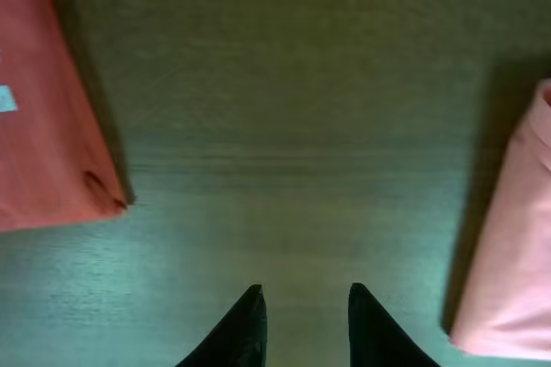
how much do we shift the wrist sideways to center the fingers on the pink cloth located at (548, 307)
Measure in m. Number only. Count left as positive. -0.176
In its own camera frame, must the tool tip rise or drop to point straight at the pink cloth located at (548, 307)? down
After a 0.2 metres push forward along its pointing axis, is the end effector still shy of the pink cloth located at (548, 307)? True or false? false
